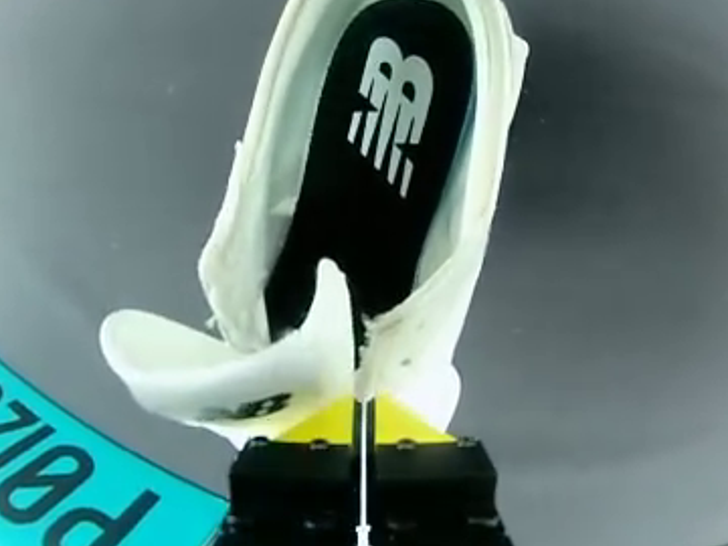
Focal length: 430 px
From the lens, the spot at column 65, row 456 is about 25.9 cm away.
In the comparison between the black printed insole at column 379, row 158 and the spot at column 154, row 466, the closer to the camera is the black printed insole at column 379, row 158.
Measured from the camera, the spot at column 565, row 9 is 16.6 cm away.
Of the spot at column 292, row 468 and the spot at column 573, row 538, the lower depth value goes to the spot at column 292, row 468.
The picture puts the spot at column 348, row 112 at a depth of 15.7 cm.
